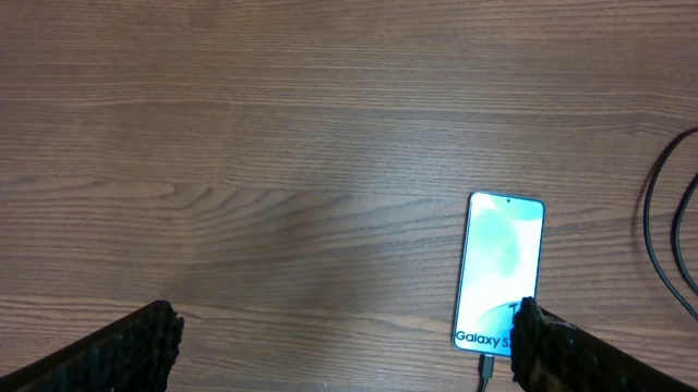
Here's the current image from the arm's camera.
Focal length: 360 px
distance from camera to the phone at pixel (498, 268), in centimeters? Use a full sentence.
Relative to the camera, the phone at pixel (498, 268) sits at a depth of 35.1 cm.
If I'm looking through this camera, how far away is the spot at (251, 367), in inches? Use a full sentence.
Relative to the camera, the spot at (251, 367) sits at a depth of 14.0 in.
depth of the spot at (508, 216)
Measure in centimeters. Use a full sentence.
From the viewpoint of this photo, the spot at (508, 216) is 35.5 cm away.
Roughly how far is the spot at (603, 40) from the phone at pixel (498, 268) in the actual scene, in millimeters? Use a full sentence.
The segment joining the spot at (603, 40) and the phone at pixel (498, 268) has a length of 271 mm.
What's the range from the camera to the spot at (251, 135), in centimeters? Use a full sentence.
The camera sees the spot at (251, 135) at a depth of 37.3 cm.
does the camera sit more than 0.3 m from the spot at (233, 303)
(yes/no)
Yes.
